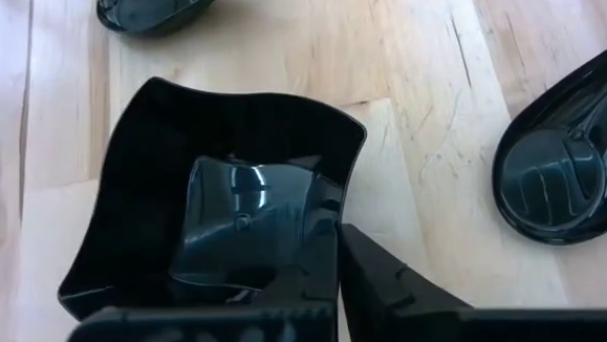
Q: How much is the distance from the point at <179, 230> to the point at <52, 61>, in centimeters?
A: 11.7 centimeters
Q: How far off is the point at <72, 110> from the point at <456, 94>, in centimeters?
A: 18.0 centimeters
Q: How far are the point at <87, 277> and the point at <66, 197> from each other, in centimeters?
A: 5.6 centimeters
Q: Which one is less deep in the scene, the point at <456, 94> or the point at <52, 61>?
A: the point at <456, 94>
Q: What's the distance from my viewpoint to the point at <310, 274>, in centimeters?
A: 7.0 centimeters
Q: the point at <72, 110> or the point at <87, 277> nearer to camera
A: the point at <87, 277>
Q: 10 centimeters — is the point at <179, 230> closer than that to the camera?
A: no
